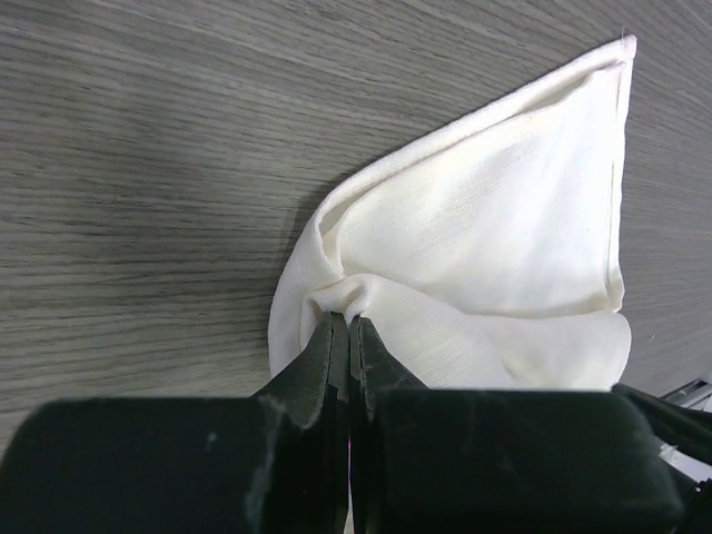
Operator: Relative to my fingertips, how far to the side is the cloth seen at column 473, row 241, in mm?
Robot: 55 millimetres to the right, approximately.
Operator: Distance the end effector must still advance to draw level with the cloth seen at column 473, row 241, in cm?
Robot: Still 4.9 centimetres.
